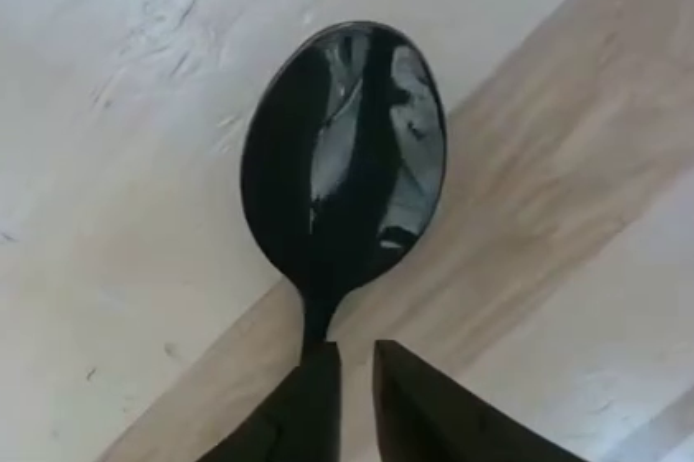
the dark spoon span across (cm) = 5
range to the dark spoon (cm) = 10
